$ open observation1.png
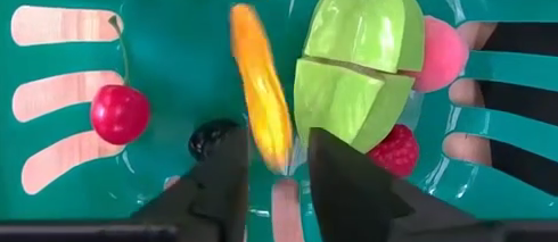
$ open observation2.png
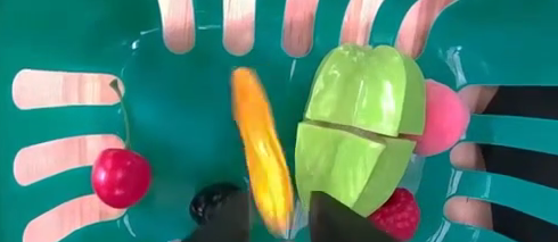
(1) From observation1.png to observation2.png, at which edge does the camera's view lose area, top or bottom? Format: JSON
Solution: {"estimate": "bottom"}
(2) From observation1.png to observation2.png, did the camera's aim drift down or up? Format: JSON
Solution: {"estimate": "up"}
